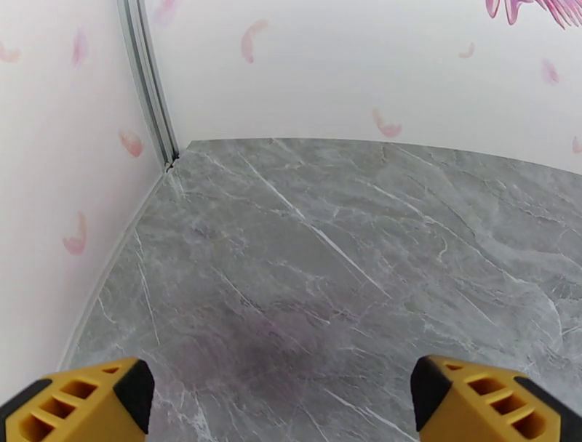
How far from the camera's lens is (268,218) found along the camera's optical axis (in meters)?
0.383

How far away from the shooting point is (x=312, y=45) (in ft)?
1.310

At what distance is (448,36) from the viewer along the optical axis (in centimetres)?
34.2

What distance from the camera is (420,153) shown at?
0.470m

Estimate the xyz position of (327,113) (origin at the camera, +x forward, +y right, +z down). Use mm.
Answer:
(479, 72, -193)

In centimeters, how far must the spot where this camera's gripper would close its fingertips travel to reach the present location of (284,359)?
17.7

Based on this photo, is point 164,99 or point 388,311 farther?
point 164,99

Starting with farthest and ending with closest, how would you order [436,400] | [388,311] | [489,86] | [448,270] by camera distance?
[489,86]
[448,270]
[388,311]
[436,400]

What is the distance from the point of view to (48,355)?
0.840 ft

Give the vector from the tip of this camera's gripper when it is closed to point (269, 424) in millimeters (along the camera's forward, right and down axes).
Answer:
(121, -15, 112)

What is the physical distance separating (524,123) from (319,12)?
421 mm

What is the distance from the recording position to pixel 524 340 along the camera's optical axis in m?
0.224

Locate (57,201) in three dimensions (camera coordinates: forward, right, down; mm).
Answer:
(295, -282, -34)

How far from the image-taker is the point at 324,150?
19.12 inches

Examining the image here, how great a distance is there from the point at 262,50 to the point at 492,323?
0.483m

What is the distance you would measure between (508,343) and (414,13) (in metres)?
0.453

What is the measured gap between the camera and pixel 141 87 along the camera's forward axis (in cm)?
43.1

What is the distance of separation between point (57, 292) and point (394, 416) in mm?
393

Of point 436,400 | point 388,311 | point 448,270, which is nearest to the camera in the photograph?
point 436,400

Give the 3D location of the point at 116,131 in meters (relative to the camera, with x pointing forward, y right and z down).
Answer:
(0.399, -0.259, -0.150)

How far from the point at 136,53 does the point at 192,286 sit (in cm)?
38.7

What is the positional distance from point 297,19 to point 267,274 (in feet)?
1.198

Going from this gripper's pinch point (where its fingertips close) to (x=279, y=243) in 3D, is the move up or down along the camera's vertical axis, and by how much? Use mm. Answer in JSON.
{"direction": "up", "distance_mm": 31}

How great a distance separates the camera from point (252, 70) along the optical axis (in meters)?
0.440

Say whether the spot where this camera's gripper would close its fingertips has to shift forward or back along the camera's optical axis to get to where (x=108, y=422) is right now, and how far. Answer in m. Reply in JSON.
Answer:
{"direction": "back", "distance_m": 0.032}

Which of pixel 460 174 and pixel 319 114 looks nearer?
pixel 460 174

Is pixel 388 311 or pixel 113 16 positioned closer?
pixel 388 311
